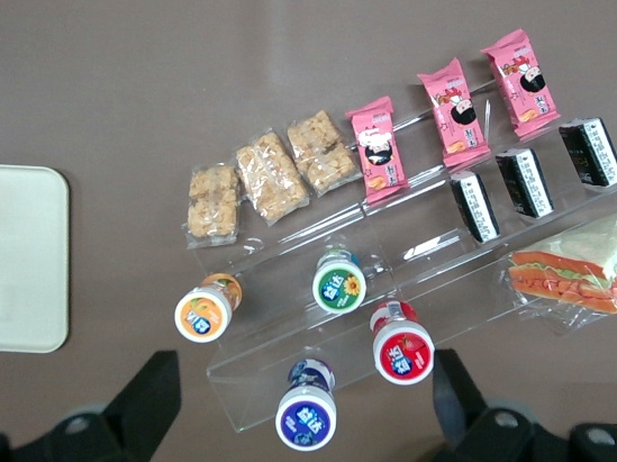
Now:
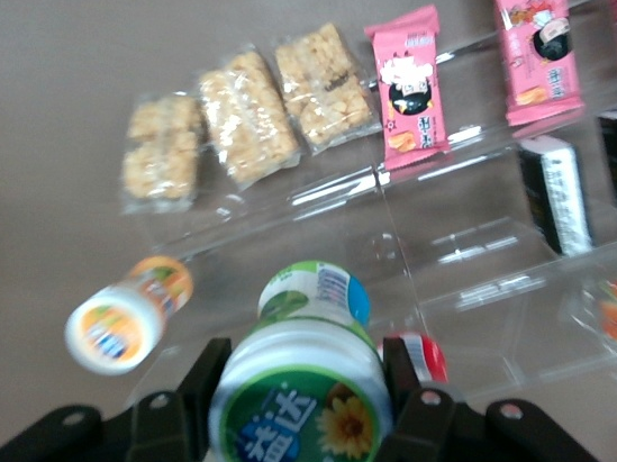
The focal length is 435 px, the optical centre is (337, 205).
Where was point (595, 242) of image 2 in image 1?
[499, 231]
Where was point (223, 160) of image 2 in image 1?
[255, 206]
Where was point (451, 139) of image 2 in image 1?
[408, 179]
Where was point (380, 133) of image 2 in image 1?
[362, 178]
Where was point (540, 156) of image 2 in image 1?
[459, 182]
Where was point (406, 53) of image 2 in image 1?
[373, 126]
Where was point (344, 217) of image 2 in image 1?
[343, 236]
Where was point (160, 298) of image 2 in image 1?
[227, 295]
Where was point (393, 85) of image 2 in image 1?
[367, 147]
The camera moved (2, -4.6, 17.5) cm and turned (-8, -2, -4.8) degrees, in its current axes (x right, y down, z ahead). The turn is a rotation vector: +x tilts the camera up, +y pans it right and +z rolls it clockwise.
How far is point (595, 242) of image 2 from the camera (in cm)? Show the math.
Same point in image 1: (499, 231)
Lens distortion: small
Without the rotation = (499, 231) rotated by (8, 2, 4.8) degrees = (516, 184)
Disparity in x = 516 - 595 = -79 px
Pixels from centre = 516 - 337 = 179 px
Depth = (focal length × move right - pixels from centre × move ahead) / disparity = (435 × 2 - 179 × 17.5) / (-79) = (870 - 3132.5) / (-79) = -2262.5 / (-79) = 28.6 cm
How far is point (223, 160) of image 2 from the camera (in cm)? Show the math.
Same point in image 1: (255, 206)
Lens distortion: small
Without the rotation = (255, 206) rotated by (8, 2, 4.8) degrees = (273, 139)
Disparity in x = 273 - 223 = 50 px
Pixels from centre = 273 - 337 = -64 px
Depth = (focal length × move right - pixels from centre × move ahead) / disparity = (435 × 2 - (-64) × 17.5) / 50 = (870 - (-1120)) / 50 = 1990 / 50 = 39.8 cm
